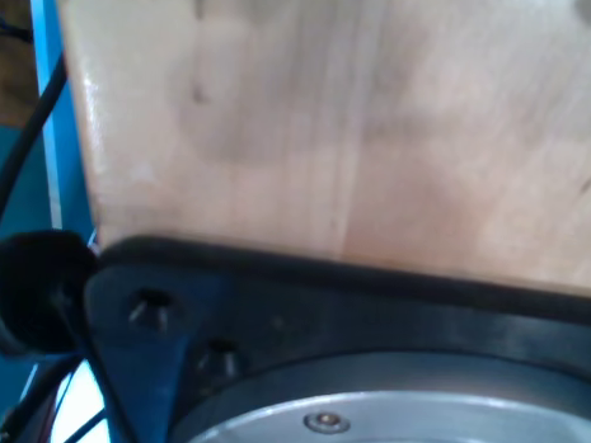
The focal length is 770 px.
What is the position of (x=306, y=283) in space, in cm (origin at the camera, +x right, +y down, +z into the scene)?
(0.2, 1.1, 13.5)

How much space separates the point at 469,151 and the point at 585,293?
1.53 inches

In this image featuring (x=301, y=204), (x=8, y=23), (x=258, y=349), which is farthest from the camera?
(x=8, y=23)

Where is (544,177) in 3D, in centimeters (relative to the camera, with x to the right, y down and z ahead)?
(3.8, -0.7, 11.7)

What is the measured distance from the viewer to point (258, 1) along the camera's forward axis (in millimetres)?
102

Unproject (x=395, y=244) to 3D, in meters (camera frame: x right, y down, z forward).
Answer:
(0.017, 0.004, 0.131)

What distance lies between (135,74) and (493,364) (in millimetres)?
77

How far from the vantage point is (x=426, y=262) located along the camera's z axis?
0.133 meters

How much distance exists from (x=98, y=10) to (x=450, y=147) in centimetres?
5.3

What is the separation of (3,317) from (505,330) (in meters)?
0.092

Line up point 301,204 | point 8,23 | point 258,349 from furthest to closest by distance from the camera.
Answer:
point 8,23, point 258,349, point 301,204

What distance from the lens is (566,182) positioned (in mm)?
117

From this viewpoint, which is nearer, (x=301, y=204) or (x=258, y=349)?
(x=301, y=204)

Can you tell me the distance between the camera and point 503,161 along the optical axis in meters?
0.116

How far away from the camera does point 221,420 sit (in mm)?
145

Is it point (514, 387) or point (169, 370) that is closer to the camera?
point (514, 387)

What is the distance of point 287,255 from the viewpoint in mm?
136

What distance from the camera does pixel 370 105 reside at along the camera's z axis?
0.111 m

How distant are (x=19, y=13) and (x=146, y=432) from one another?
31.92 inches

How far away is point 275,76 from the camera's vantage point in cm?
11.0

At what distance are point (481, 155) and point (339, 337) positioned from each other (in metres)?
0.046

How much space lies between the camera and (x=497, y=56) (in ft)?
0.339

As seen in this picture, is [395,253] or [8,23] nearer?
[395,253]
